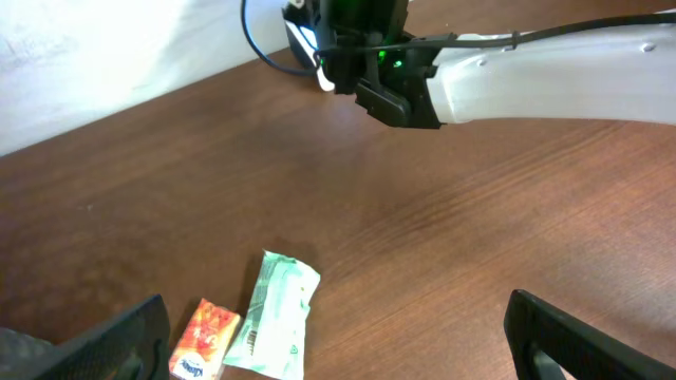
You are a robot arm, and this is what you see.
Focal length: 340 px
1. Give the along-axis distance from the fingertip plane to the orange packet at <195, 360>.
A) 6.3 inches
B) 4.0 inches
A
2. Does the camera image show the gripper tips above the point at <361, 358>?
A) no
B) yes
B
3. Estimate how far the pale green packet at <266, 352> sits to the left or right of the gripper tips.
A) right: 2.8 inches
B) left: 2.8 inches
B
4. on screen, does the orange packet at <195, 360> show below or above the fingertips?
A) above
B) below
B
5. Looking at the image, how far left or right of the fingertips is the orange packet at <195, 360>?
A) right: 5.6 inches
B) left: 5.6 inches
B
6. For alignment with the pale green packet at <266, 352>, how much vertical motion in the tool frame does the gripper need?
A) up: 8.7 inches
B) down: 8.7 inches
B
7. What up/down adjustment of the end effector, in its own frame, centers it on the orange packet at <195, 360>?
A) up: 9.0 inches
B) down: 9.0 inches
B
